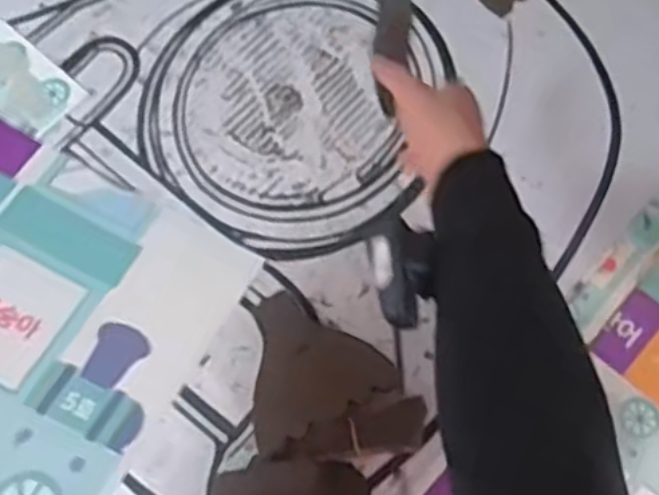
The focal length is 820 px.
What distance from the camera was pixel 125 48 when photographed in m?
1.067

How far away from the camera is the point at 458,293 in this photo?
50.8 centimetres

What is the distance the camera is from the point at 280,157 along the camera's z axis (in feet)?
3.185

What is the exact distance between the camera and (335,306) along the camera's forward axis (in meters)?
0.892

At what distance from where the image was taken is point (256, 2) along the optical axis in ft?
3.491

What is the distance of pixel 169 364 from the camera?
2.909ft

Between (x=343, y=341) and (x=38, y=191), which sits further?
(x=343, y=341)

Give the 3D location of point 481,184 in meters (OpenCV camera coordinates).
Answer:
(0.105, -0.044, 0.555)

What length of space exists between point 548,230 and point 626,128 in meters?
0.160

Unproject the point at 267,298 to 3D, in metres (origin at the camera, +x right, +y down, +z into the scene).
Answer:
(-0.064, 0.053, 0.887)

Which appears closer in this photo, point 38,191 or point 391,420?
point 38,191

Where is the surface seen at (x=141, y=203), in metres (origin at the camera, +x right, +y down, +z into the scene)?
(-0.114, -0.028, 0.524)

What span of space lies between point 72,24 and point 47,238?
0.668m

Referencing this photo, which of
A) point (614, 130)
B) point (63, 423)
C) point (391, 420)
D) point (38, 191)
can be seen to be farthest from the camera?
point (614, 130)

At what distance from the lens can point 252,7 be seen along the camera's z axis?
1063 mm

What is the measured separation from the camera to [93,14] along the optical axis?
1098 mm

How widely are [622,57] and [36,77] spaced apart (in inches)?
28.67

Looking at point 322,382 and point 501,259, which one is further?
point 322,382

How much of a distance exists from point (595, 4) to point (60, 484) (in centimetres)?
83.6

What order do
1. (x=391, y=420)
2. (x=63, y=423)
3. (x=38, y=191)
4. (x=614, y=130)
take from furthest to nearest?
(x=614, y=130) → (x=391, y=420) → (x=38, y=191) → (x=63, y=423)

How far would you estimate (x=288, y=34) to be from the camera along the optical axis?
1.038 m

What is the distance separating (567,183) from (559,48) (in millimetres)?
190

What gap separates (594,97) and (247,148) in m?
0.417
